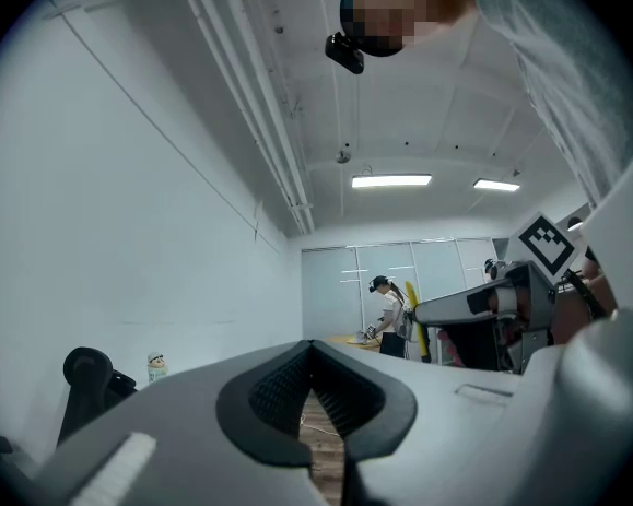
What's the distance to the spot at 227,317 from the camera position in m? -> The spot at 227,317 sits 1.24 m from the camera.
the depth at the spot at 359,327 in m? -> Measured from the camera, the spot at 359,327 is 2.57 m away.
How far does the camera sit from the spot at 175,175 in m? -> From the lens, the spot at 175,175 is about 0.83 m away.
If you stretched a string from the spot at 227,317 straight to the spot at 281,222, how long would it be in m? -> The distance from the spot at 227,317 to the spot at 281,222 is 2.13 m.
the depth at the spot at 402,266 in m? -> From where the picture was taken, the spot at 402,266 is about 2.86 m away.
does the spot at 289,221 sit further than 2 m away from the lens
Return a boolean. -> True
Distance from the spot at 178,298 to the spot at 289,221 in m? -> The real-world distance between the spot at 289,221 and the spot at 178,298 is approximately 2.79 m.
